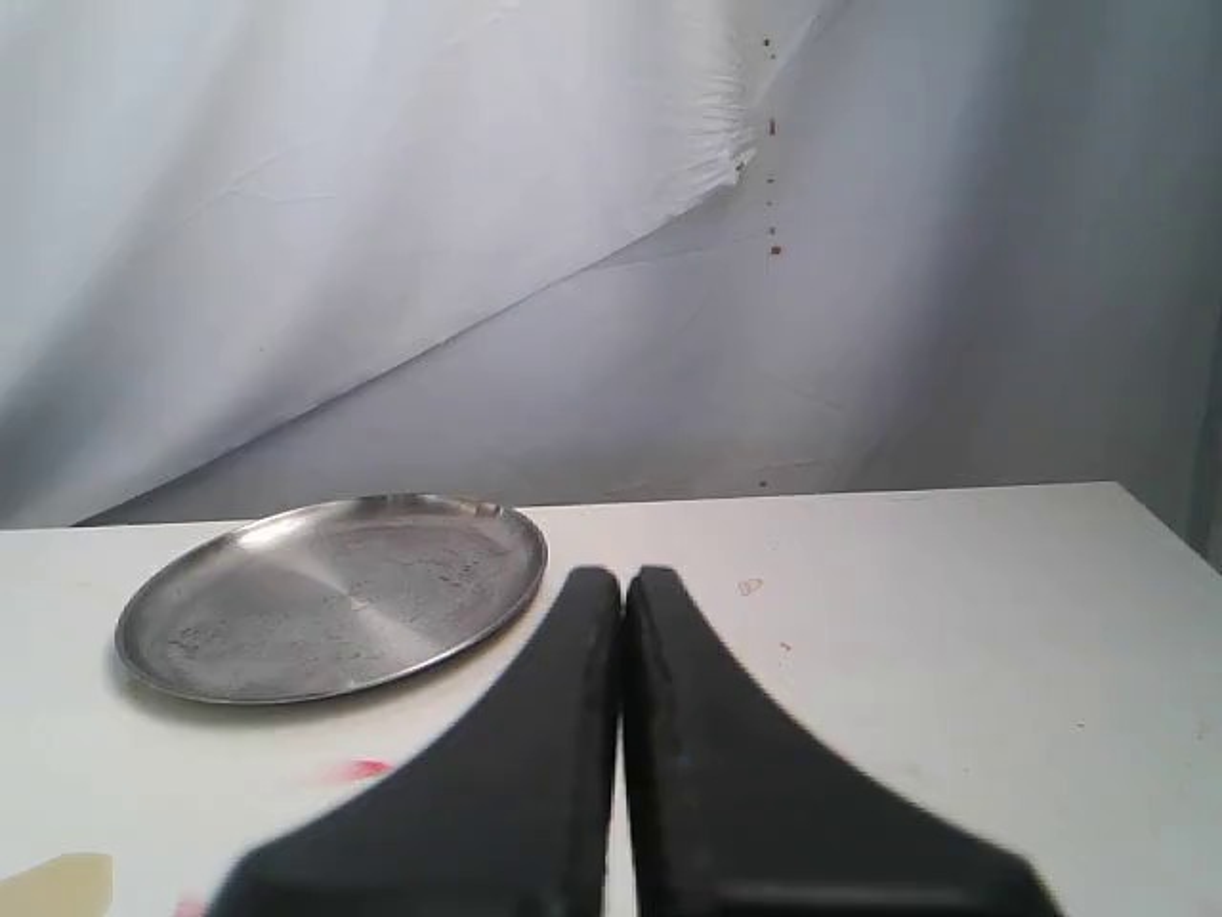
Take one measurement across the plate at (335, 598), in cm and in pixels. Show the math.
Actual span ≈ 26.7 cm
Opposite edges: (118, 652), (545, 545)
Apparent span = √((545 − 118)² + (652 − 545)²) = 440 px
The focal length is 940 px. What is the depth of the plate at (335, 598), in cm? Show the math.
Depth = focal length × actual span ÷ apparent span = 940 × 26.7 ÷ 440 = 57.0 cm
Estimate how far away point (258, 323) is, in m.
0.955
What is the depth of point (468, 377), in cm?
100.1
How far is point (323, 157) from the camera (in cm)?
90.0
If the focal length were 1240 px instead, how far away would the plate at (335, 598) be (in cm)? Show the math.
Depth = focal length × actual span ÷ apparent span = 1240 × 26.7 ÷ 440 = 75.2 cm
